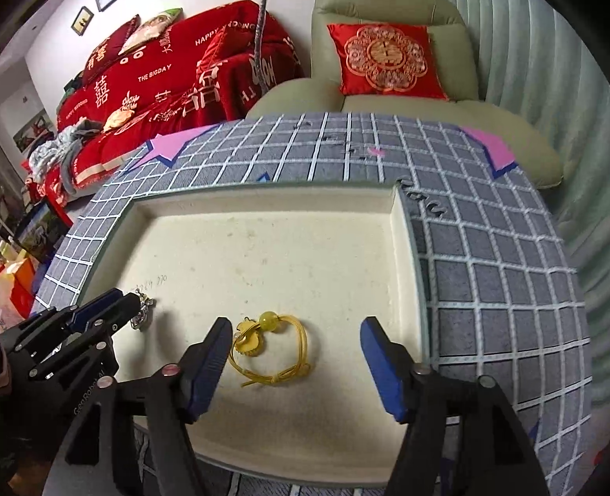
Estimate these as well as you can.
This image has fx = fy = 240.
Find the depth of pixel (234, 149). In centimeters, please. I'd say 32.4 cm.
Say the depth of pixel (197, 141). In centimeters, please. Its depth is about 37.4 cm.
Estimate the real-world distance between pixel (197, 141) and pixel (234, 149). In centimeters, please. It comes to 11.3 cm.
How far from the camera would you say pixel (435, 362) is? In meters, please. Roughly 0.134 m from the viewpoint.
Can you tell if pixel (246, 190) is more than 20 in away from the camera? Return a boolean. false
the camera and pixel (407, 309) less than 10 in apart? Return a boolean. true
